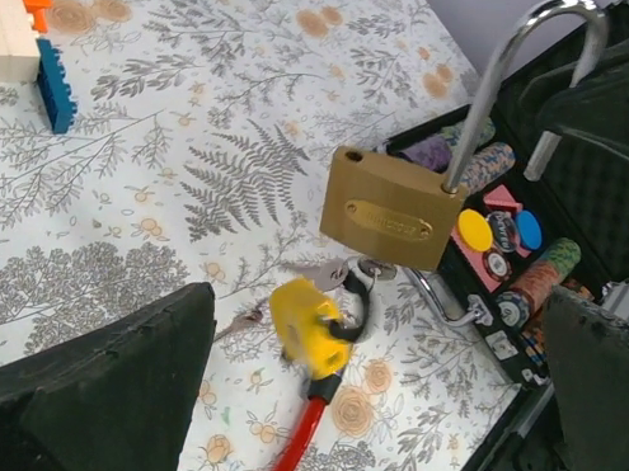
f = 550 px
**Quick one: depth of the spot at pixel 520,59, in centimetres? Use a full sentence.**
The camera is separated from the spot at pixel 520,59 by 75.4 cm.

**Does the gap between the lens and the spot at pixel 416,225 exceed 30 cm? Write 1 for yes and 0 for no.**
0

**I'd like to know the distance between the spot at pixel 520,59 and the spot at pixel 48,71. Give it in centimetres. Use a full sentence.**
Taking depth into account, the spot at pixel 520,59 and the spot at pixel 48,71 are 60.6 cm apart.

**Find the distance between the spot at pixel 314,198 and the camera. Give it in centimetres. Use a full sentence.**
From the viewpoint of this photo, the spot at pixel 314,198 is 53.3 cm away.

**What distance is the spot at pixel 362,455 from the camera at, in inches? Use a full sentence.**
Along the camera's viewing axis, the spot at pixel 362,455 is 17.6 in out.

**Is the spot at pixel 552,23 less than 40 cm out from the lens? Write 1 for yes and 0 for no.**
0

